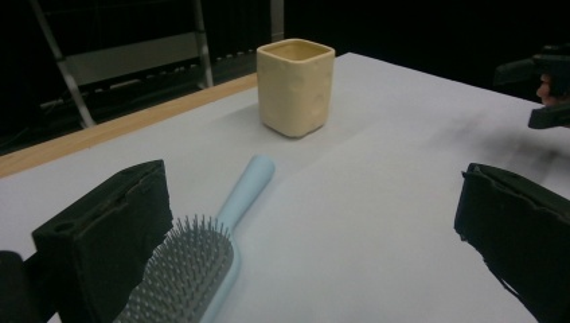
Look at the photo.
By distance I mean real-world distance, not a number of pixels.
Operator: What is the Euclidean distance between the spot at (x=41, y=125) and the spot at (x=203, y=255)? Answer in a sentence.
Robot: It comes to 176.4 centimetres.
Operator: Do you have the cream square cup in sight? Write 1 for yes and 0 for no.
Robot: 1
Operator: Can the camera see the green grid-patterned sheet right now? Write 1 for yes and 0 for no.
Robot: 0
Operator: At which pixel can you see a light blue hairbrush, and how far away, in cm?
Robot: (x=202, y=253), 22.7 centimetres
